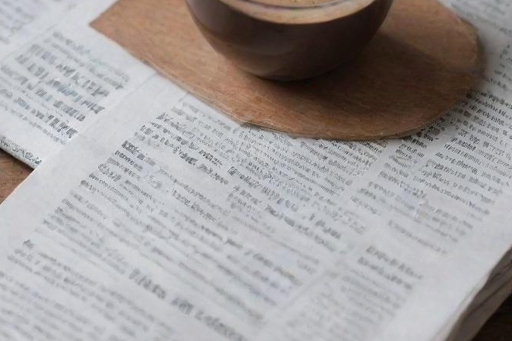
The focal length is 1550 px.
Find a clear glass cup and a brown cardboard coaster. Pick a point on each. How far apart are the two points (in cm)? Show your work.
Clear glass cup: pixel (289, 24), depth ~ 47.6 cm
Brown cardboard coaster: pixel (322, 102), depth ~ 50.1 cm
Gap in the image plane ~ 2.8 cm
Depth gap = 50.1 - 47.6 = 2.5 cm
Straight-line distance = sqrt(gap in the image plane**2 + depth gap**2) = sqrt(2.8**2 + 2.5**2) = 3.8 cm
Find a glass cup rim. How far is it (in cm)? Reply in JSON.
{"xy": [291, 6], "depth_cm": 47.2}
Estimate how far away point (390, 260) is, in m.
0.463
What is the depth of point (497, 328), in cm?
46.1
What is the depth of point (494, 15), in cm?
52.4
